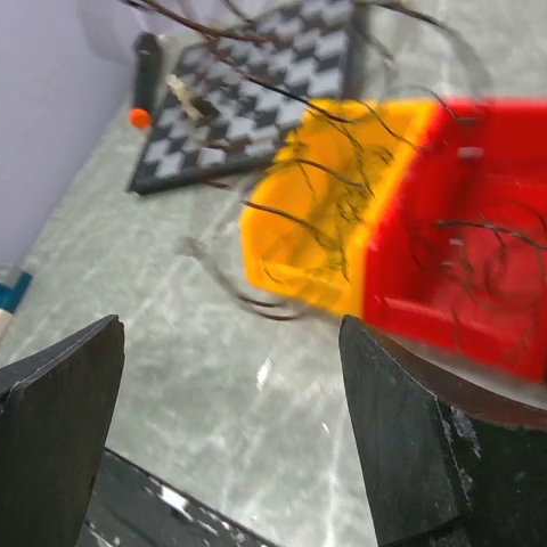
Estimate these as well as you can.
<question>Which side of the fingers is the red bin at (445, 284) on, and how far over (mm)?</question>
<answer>161 millimeters right</answer>
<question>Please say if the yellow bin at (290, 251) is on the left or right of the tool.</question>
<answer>right</answer>
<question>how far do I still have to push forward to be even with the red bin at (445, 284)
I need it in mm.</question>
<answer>138 millimeters</answer>
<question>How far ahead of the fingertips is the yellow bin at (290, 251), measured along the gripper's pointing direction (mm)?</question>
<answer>213 millimeters</answer>
